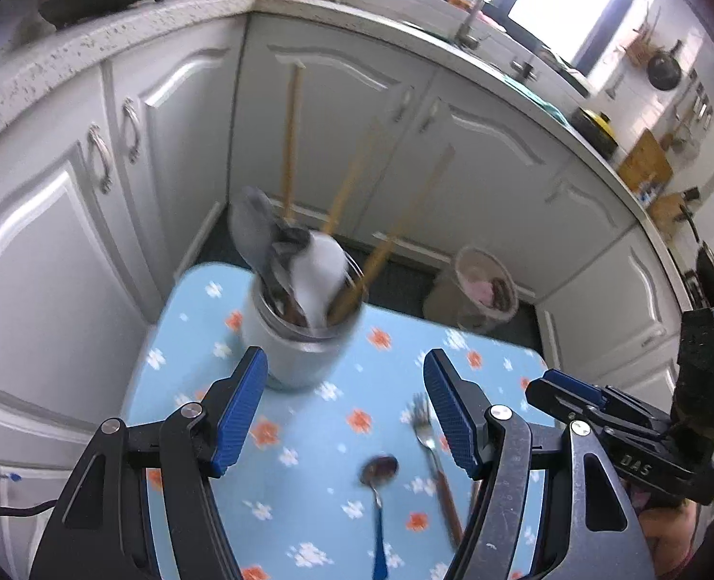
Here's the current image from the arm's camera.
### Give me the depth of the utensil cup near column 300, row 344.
approximately 198 mm

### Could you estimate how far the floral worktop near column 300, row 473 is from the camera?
approximately 245 mm

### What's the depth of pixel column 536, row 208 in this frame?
approximately 797 mm

